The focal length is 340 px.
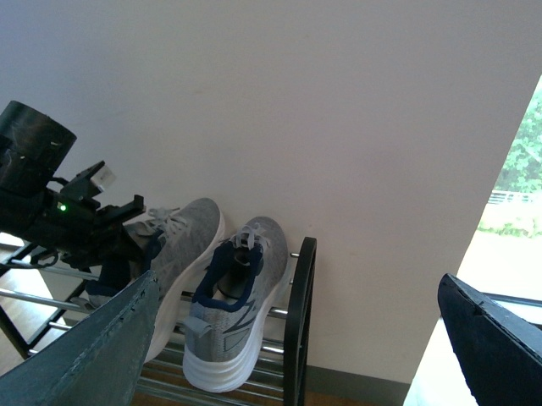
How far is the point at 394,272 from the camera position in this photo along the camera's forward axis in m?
0.595

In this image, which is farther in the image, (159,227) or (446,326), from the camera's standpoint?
(159,227)

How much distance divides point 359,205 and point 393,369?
43.5cm

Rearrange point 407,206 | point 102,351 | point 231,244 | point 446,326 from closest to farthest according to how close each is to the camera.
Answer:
point 102,351, point 446,326, point 231,244, point 407,206

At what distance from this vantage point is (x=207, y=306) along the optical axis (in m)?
0.316

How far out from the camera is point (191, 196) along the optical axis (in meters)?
0.594

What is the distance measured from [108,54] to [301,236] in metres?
0.412

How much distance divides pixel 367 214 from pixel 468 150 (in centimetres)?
16.9

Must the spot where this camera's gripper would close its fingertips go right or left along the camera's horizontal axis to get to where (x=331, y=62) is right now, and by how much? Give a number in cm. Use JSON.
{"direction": "right", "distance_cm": 7.1}

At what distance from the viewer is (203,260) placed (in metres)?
0.462

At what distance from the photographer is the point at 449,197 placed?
0.504 meters

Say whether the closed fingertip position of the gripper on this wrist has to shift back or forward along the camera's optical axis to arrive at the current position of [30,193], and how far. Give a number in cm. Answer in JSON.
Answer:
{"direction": "forward", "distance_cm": 20.1}

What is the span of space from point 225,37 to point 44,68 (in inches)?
11.87

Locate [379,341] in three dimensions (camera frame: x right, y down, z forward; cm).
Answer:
(22.6, 28.0, 69.8)

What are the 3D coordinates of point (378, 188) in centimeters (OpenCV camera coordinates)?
(16.4, -2.9, 51.7)

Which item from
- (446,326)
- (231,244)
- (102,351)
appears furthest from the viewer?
(231,244)

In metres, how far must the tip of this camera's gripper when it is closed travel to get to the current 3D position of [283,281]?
0.394

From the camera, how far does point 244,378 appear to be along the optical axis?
37.8cm

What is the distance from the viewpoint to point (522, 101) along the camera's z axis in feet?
1.376

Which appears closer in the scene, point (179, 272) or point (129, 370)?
point (129, 370)

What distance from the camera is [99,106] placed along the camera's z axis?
21.14 inches

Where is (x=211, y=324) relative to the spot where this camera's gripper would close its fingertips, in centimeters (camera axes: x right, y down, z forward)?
(-6.5, 8.9, 21.8)

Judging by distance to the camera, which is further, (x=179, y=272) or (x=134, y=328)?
(x=179, y=272)

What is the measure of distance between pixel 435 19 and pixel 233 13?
0.246 m

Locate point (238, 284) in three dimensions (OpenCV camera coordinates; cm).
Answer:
(-4.2, 9.9, 43.1)

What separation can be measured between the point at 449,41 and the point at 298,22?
18.4cm

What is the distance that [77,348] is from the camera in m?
0.067
